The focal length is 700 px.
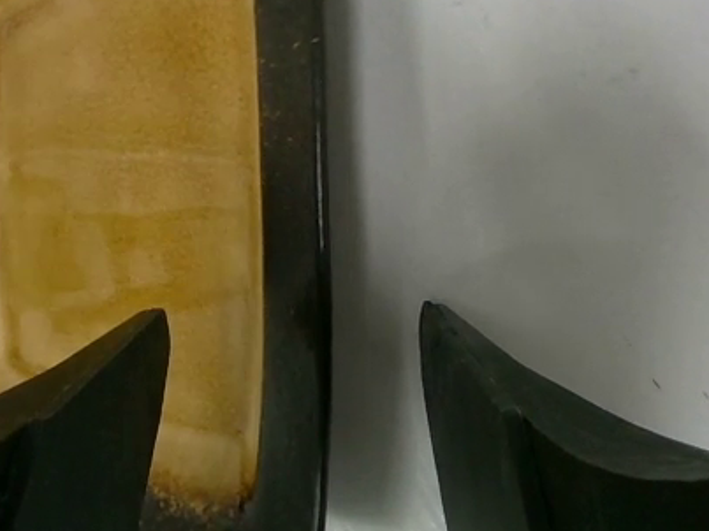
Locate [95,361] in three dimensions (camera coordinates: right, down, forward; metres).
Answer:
(-0.041, 0.015, 0.110)

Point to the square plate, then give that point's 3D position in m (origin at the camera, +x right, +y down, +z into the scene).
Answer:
(106, 157), at (-0.075, -0.033, 0.205)

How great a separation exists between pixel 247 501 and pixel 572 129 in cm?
11.2

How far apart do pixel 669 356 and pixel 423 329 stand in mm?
48

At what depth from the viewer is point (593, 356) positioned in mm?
134

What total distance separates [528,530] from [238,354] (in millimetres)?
111

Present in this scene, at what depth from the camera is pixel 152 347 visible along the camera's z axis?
0.439 ft

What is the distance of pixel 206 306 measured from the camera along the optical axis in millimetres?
185

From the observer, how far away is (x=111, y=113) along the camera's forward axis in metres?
0.20

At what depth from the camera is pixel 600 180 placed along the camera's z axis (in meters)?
0.13

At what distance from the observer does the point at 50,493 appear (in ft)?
0.28

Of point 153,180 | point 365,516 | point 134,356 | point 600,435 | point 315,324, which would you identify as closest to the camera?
point 600,435

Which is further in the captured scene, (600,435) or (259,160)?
(259,160)

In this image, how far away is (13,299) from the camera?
24.6 centimetres

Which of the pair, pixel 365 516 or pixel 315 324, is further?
pixel 365 516

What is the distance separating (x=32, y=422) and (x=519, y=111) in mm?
102

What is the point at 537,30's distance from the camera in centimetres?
13.3

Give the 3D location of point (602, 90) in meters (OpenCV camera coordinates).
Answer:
(0.045, -0.032, 0.128)
